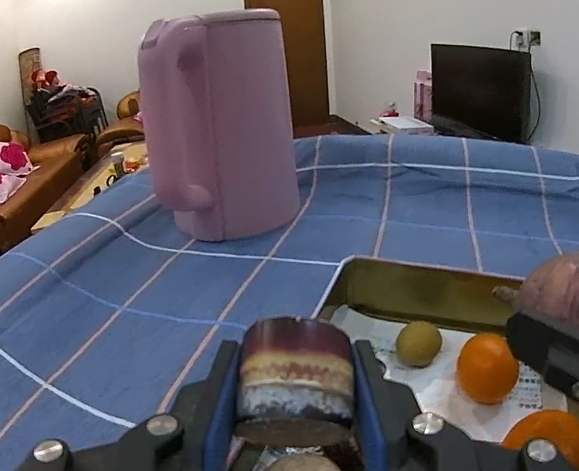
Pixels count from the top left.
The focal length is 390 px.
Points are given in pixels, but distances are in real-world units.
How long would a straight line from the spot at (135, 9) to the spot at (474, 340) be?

4.48m or so.

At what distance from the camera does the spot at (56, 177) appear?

Around 2.36m.

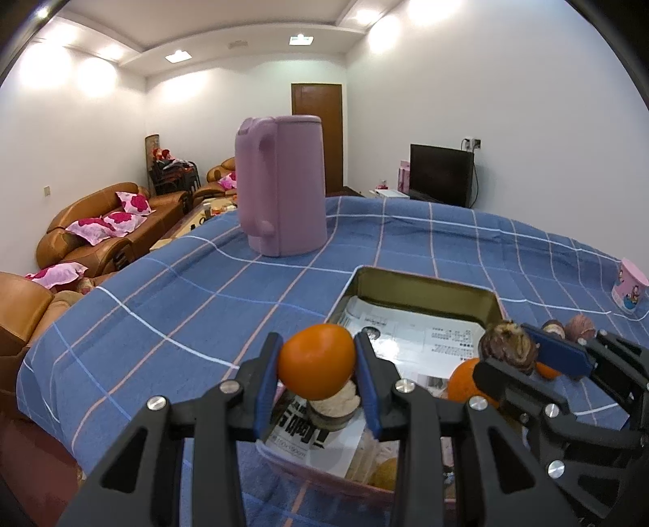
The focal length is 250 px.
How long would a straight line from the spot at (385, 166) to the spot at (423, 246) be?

2.83m or so.

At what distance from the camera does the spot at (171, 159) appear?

Around 3.12m.

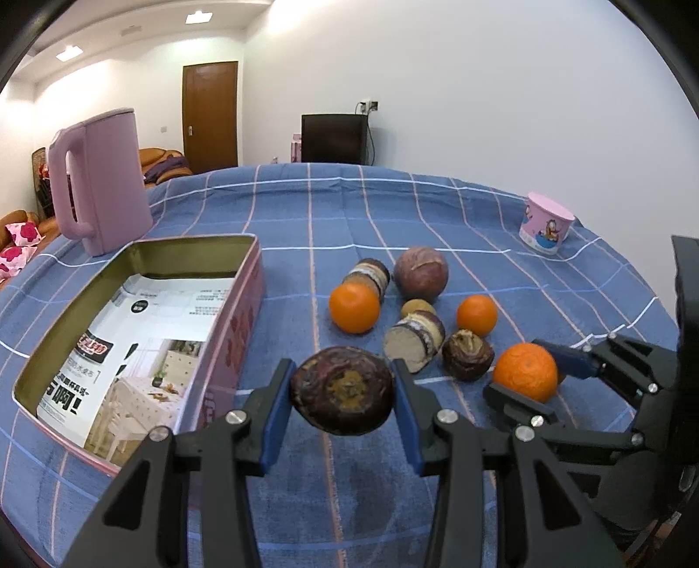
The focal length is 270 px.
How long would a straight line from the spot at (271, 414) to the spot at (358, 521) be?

0.07m or so.

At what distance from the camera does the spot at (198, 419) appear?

Around 0.10m.

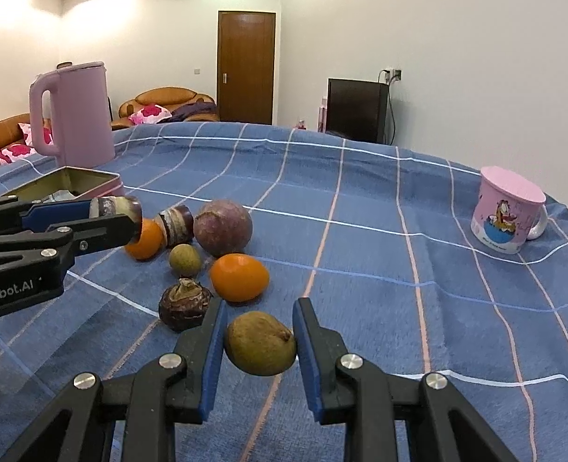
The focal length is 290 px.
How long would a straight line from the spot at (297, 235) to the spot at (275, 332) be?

0.19m or so.

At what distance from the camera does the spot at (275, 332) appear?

Around 0.10m.

